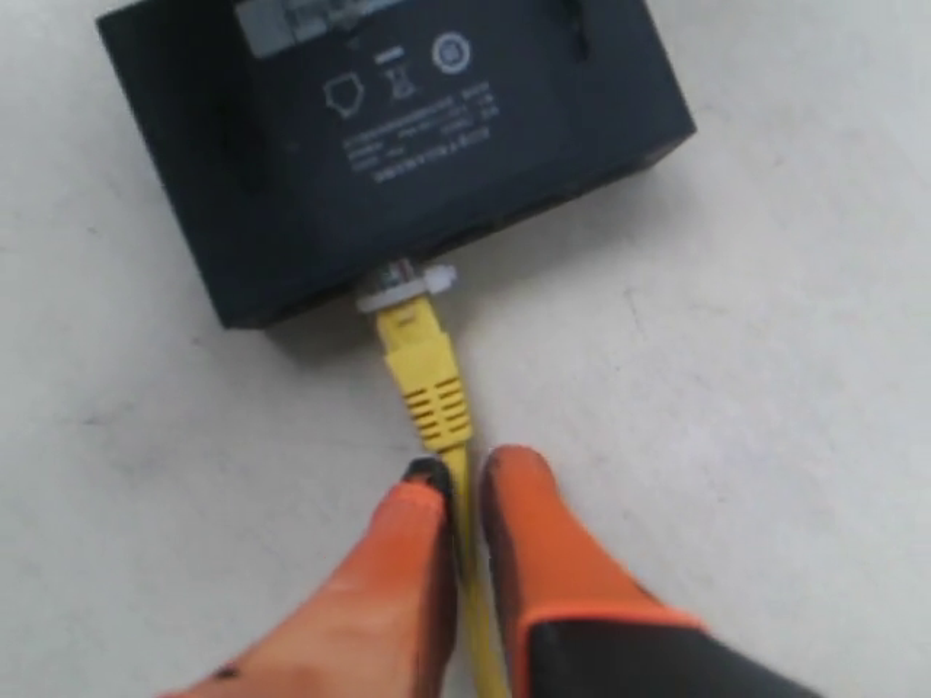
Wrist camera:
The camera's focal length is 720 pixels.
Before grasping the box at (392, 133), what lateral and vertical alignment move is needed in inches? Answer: 0.5 inches to the left and 2.4 inches up.
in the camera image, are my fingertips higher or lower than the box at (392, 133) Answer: Lower.
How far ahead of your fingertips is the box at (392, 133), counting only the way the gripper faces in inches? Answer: 0.4 inches.
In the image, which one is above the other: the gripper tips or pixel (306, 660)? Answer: The gripper tips.
